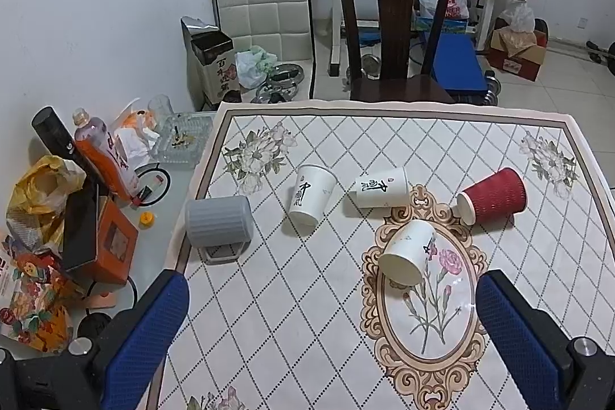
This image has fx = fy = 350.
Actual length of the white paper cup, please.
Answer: about 10.9 cm
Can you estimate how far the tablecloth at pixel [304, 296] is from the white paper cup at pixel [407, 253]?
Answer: about 17.6 cm
